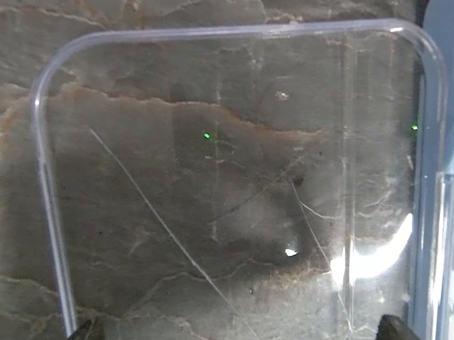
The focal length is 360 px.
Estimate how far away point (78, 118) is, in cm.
8.7
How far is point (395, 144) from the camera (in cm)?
11.5
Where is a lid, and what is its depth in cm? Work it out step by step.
Pixel: (238, 152)
Edges: (53, 251), (435, 244)
Size in the image = √((435 - 53)² + (251 - 244)²) = 382 px
Physical size ≈ 10.9 cm
Distance from the camera = focal length × physical size / size in the image = 360 × 10.9 / 382 = 10.3 cm
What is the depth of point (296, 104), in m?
0.103
